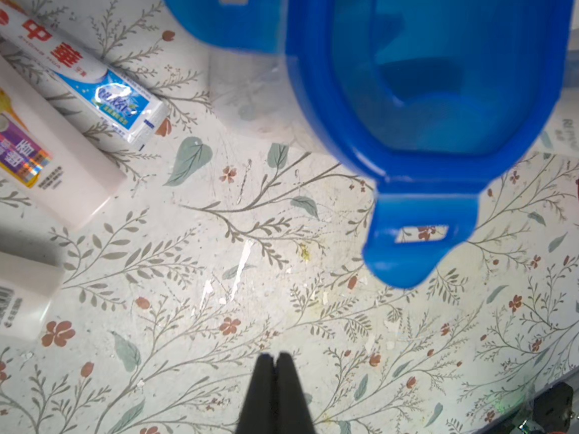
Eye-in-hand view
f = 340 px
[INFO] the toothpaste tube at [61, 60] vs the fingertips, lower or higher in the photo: higher
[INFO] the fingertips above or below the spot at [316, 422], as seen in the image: above
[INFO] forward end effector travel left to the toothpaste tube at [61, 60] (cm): 10.4
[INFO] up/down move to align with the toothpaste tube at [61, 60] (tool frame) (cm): up 6.3
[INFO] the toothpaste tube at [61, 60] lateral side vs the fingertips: left
